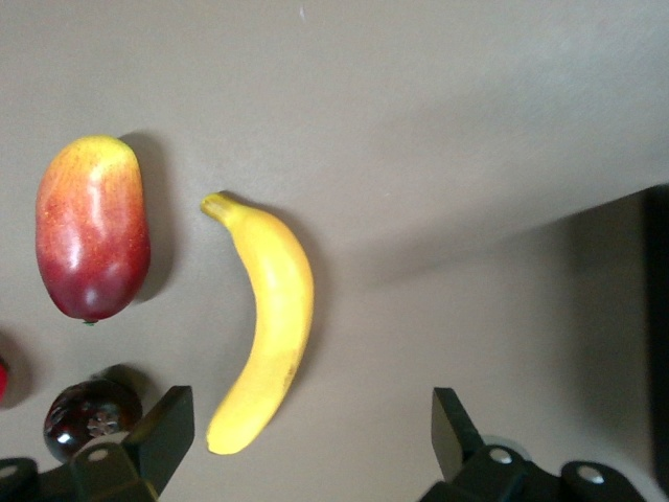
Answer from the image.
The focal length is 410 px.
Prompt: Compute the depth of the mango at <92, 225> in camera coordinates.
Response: 24.0 centimeters.

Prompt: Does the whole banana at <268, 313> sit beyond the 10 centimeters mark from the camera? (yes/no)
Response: Yes.

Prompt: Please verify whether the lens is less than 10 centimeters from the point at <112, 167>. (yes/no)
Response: No.

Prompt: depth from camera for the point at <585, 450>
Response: 29.6 centimeters.

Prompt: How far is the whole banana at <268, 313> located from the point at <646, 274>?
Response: 24.9 centimeters.

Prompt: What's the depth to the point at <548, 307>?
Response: 27.6 centimeters.

